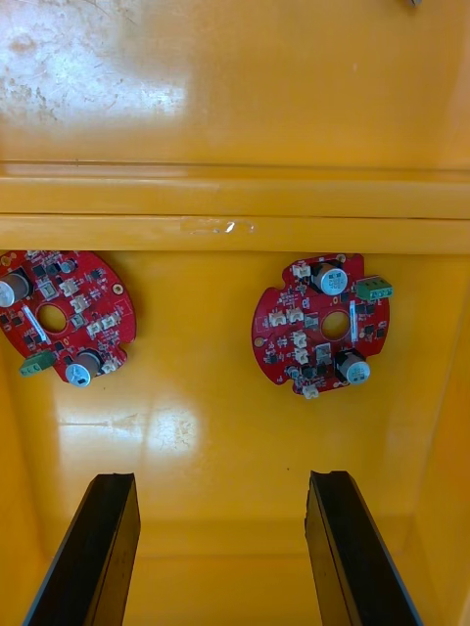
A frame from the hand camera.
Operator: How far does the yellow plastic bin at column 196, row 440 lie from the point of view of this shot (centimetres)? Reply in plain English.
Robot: The distance between the lens and the yellow plastic bin at column 196, row 440 is 27.7 cm.
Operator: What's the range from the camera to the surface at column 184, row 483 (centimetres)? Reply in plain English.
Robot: The estimated depth of the surface at column 184, row 483 from the camera is 29.0 cm.
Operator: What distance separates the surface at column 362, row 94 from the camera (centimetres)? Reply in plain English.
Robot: The estimated depth of the surface at column 362, row 94 from the camera is 20.4 cm.
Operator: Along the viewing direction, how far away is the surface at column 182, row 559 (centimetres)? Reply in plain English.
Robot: Along the camera's viewing axis, the surface at column 182, row 559 is 31.8 cm out.
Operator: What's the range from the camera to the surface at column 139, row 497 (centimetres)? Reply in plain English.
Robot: The surface at column 139, row 497 lies at roughly 29.2 cm from the camera.
